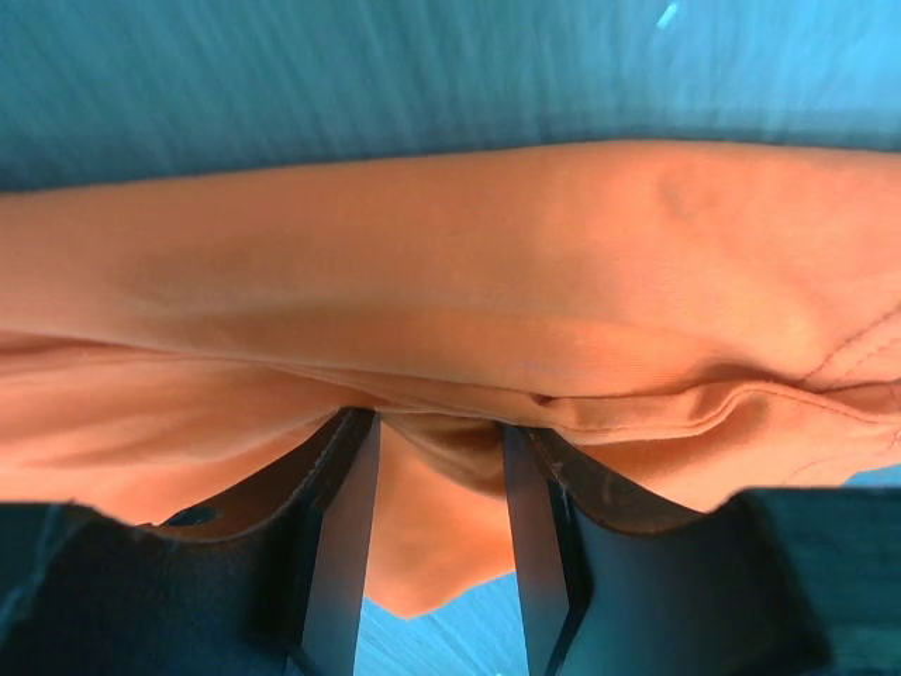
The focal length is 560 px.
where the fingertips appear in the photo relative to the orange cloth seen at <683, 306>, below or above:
below
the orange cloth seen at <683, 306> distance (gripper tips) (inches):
3
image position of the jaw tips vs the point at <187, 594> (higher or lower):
higher
